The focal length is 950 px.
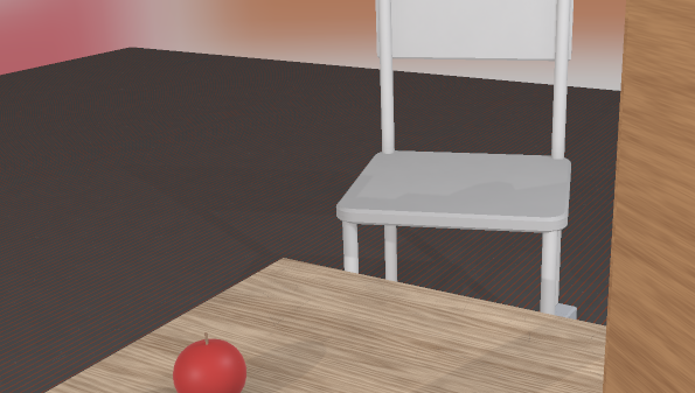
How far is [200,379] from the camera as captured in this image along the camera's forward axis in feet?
2.498

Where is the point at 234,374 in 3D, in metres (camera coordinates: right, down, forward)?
(-0.092, 0.145, 0.772)

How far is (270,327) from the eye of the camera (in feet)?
3.061

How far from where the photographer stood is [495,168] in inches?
78.77

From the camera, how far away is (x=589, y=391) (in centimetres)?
78.9

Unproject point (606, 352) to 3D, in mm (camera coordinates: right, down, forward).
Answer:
(158, 95, 567)

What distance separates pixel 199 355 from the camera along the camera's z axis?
770mm

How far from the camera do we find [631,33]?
0.495 metres

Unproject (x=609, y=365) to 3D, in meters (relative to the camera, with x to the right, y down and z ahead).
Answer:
(0.157, 0.102, 0.559)

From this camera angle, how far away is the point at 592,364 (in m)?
0.833

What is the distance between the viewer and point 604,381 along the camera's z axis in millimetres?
574

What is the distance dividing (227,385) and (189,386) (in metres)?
0.030

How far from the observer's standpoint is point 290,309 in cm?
96.9

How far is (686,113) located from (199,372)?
45.6 centimetres
